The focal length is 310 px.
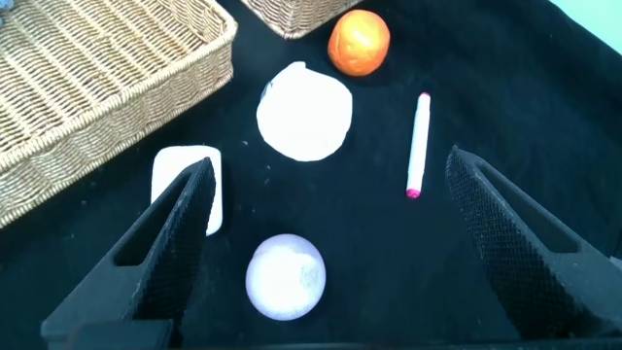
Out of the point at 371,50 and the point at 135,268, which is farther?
the point at 371,50

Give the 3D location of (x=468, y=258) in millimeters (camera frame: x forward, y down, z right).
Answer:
(336, 91, 177)

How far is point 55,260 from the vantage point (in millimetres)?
252

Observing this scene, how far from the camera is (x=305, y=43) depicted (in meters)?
0.420

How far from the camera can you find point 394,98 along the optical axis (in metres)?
0.413

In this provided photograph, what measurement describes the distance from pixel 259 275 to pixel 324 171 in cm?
14.0

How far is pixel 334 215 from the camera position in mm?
323

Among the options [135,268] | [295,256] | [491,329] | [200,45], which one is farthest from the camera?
[200,45]

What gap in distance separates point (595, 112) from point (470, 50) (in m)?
0.223

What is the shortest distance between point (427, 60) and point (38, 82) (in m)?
0.474

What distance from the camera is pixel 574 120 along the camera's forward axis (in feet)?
1.565

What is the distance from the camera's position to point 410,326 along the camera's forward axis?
11.50 inches

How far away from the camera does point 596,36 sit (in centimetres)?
59.2

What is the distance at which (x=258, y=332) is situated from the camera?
0.262 metres

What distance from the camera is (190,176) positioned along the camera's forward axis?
0.363 ft

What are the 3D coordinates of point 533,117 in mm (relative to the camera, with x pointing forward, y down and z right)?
(460, -84, 337)

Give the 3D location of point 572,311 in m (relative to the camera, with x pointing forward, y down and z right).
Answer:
(0.068, 0.030, 0.059)

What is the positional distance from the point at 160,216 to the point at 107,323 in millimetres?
35

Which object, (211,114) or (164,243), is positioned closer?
(164,243)

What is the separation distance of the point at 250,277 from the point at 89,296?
18.5 centimetres

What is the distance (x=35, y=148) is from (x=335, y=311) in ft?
0.884

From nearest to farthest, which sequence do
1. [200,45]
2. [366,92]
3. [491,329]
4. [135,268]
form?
[135,268] → [491,329] → [200,45] → [366,92]
